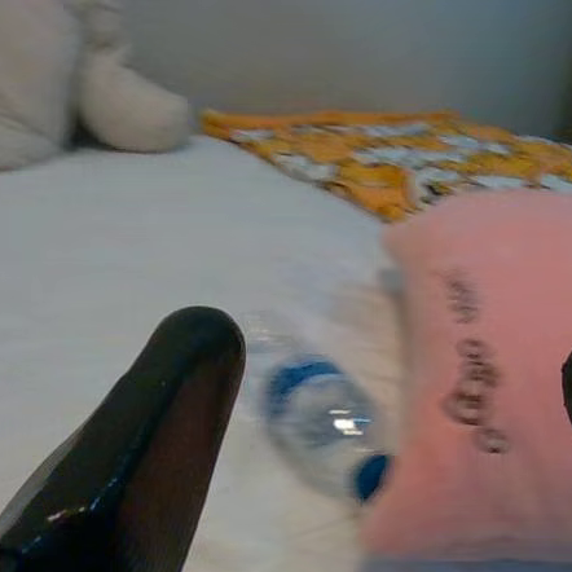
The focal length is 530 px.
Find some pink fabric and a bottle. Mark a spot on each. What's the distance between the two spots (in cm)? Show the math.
Pink fabric: at (536, 275), depth: about 31.8 cm
Bottle: at (317, 413), depth: about 32.6 cm
Gap across the image: about 15.7 cm
Depth gap = 32.6 - 31.8 = 0.8 cm
Total distance = sqrt(gap across the image^2 + depth gap^2) = sqrt(15.7^2 + 0.8^2) = 15.7 cm
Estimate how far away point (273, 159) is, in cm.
98.9
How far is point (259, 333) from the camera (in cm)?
44.7
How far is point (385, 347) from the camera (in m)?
0.48
